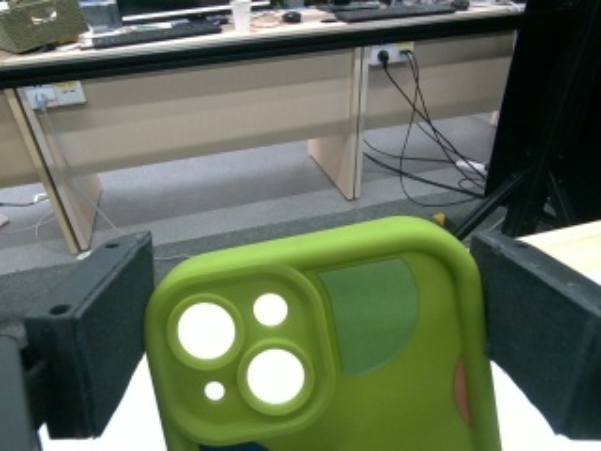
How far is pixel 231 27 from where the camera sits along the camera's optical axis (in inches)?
56.77

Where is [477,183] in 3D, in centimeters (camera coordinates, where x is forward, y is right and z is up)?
(190.6, 80.6, 19.3)

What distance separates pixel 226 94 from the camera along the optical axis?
1.517m

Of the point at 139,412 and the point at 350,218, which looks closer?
the point at 139,412

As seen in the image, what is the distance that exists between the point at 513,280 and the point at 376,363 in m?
0.033

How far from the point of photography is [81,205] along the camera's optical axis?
1.658 m

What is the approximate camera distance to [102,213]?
184.1 centimetres

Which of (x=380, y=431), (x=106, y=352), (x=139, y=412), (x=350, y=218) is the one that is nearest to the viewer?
(x=106, y=352)

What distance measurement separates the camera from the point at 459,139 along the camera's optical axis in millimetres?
2335

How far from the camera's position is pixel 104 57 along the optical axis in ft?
2.953

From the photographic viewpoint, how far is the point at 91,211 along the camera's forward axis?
1779 mm

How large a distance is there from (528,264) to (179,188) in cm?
209.9

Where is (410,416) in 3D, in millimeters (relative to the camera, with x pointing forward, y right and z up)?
(92, 24, -42)

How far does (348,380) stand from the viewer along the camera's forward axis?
3.57 inches

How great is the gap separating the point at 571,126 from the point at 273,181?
125.1cm

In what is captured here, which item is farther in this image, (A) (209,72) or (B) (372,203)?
(B) (372,203)

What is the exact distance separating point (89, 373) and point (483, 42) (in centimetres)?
189.5
